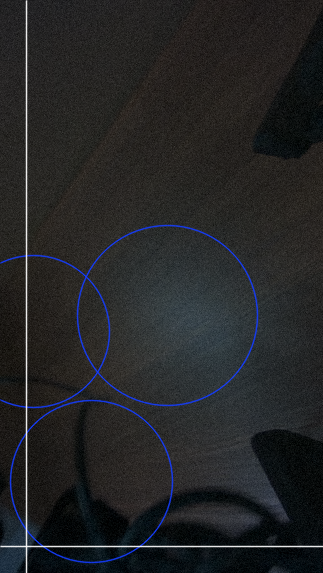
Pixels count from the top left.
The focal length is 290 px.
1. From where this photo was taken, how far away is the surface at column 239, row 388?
36.6 cm
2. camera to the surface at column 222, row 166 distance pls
36.7 cm
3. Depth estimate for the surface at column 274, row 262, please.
33.3 cm
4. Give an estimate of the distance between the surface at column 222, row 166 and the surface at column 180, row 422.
35.8 cm
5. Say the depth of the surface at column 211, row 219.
38.0 cm
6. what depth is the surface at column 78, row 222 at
55.2 cm
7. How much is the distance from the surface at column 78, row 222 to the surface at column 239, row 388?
40.4 cm
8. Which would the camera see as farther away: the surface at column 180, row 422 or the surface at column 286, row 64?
The surface at column 180, row 422
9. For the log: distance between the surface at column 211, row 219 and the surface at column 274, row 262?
10.0 cm
